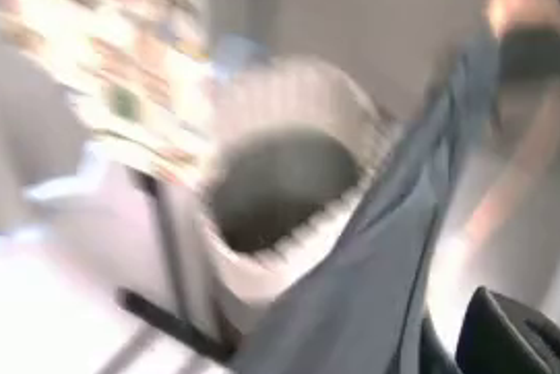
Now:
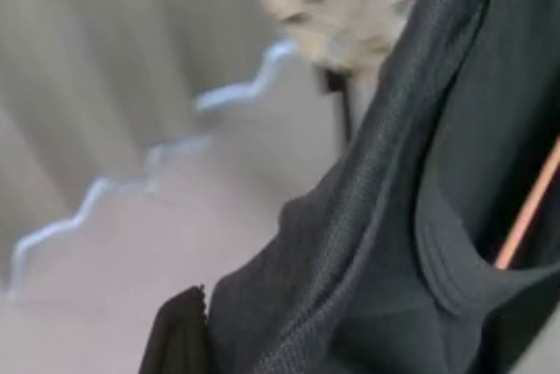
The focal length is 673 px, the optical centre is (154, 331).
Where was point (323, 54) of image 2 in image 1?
[133, 164]
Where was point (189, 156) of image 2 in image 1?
[23, 245]
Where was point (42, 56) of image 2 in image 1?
out of view
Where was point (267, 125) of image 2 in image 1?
[96, 215]
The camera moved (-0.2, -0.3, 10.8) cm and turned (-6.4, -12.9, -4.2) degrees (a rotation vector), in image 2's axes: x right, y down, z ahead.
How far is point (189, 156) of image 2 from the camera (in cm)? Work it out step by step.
In image 1: (23, 245)
Lens distortion: small
With the camera's turn undone = (23, 245) rotated by (6.4, 12.9, 4.2) degrees = (184, 165)
Disparity in y = 165 - 156 = 9 px, too small to triangulate
Depth ~ 162.3 cm
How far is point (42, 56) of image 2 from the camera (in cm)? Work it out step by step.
In image 1: out of view, so can't triangulate
Depth ~ 133.5 cm
